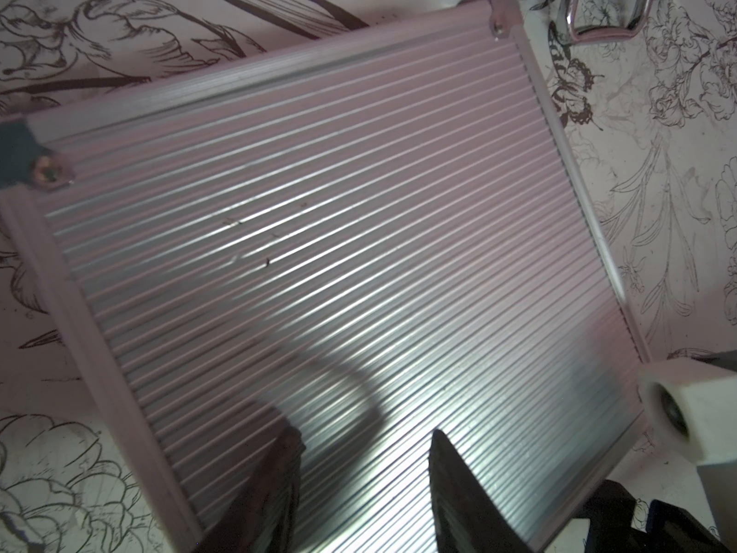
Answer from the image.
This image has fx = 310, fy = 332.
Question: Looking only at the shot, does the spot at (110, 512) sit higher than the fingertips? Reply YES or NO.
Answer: NO.

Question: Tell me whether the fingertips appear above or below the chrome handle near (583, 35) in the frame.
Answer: The fingertips appear below the chrome handle near (583, 35) in the frame.

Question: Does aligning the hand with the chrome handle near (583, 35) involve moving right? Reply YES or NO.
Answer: YES.

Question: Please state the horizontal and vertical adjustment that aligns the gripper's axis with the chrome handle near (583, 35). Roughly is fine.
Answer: The gripper should go 17 cm to the right and 13 cm up.

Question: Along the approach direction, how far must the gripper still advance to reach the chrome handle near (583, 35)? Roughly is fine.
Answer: About 23 cm, forward only.

